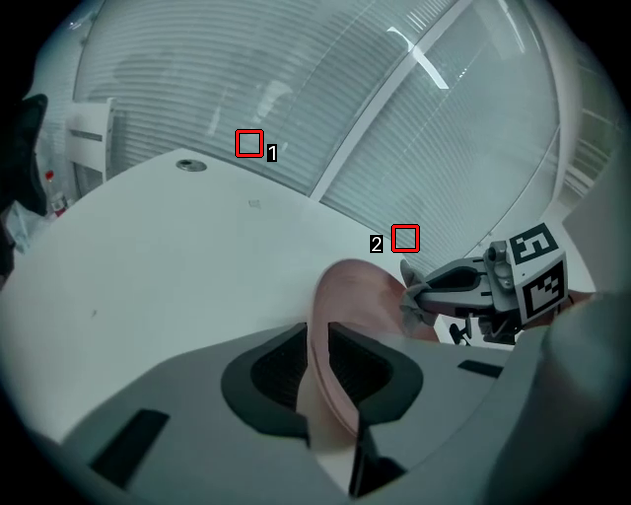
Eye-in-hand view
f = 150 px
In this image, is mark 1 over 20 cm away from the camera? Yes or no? Yes
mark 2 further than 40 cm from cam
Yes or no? Yes
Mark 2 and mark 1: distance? Approximately 66.7 cm
